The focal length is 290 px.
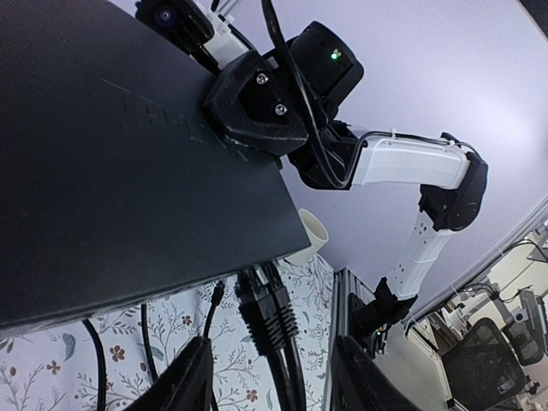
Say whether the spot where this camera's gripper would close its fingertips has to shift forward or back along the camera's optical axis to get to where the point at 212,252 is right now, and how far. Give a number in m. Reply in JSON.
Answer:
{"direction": "back", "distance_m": 0.019}

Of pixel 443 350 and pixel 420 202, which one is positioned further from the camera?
pixel 443 350

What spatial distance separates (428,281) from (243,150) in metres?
0.829

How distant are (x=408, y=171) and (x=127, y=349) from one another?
370 mm

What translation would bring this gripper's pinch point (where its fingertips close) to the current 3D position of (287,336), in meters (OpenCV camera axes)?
(0.006, 0.003, 0.015)

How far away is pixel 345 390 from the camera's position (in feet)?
0.247

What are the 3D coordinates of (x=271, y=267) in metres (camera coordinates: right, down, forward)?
(0.000, 0.027, 0.116)

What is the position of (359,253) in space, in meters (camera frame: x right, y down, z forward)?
(0.249, 0.145, 0.795)

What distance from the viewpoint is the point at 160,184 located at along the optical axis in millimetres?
68

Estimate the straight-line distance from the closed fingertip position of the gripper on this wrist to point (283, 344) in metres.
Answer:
0.012

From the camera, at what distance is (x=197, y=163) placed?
89mm

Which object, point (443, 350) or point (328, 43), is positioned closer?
point (328, 43)

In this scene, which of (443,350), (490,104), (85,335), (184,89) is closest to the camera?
(184,89)

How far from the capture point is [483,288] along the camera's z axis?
2.273 ft

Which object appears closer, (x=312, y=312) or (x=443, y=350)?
(x=312, y=312)

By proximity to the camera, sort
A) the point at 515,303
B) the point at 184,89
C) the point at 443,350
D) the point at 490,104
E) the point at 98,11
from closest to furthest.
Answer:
1. the point at 98,11
2. the point at 184,89
3. the point at 490,104
4. the point at 515,303
5. the point at 443,350

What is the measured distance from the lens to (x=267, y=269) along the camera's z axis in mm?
113

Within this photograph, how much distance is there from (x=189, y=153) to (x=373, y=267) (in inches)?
31.99

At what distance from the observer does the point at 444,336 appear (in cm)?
115.5

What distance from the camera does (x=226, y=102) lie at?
0.383 feet

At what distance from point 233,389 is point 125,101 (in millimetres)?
334

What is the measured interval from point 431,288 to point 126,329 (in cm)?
81.8

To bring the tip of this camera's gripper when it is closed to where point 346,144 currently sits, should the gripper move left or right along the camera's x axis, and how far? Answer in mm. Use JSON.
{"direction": "right", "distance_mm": 75}

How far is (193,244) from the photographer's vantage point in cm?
6.9

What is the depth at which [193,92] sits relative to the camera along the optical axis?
110mm

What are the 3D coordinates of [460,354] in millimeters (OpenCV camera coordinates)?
(989, 797, 1165)

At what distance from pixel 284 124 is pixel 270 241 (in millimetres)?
78
